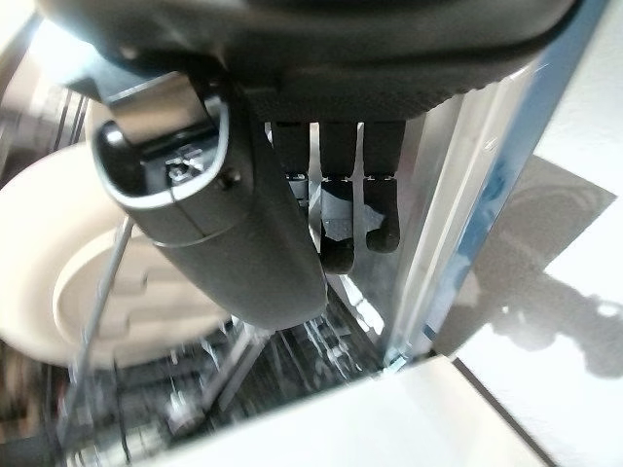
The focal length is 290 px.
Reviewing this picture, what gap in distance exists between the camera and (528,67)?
0.572 feet

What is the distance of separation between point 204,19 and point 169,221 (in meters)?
0.032

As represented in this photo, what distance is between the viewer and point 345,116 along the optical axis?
7.8 centimetres

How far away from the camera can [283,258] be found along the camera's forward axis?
0.070 meters

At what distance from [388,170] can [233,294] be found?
0.096 metres

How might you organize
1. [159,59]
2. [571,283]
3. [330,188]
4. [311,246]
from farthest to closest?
[571,283] → [330,188] → [311,246] → [159,59]

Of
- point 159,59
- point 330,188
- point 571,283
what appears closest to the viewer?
point 159,59

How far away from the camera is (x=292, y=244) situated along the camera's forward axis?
7.1 cm

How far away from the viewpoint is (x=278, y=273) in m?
0.072

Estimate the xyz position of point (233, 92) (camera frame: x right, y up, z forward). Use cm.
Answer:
(-1.4, 2.7, 5.2)

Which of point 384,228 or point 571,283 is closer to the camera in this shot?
point 384,228

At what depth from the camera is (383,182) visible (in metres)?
0.139

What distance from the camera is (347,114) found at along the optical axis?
0.076m

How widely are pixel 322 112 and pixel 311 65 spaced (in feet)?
0.070

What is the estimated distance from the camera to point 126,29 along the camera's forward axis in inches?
1.65

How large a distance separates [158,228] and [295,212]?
0.031 metres

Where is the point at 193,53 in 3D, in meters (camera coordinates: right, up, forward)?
(-0.018, 0.030, 0.046)

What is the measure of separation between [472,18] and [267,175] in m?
0.042

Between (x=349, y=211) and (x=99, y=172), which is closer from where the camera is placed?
(x=99, y=172)

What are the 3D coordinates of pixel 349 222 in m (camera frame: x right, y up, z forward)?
(0.018, 0.010, 0.138)

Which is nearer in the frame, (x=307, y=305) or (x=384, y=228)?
(x=307, y=305)

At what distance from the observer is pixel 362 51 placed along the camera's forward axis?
5.0cm
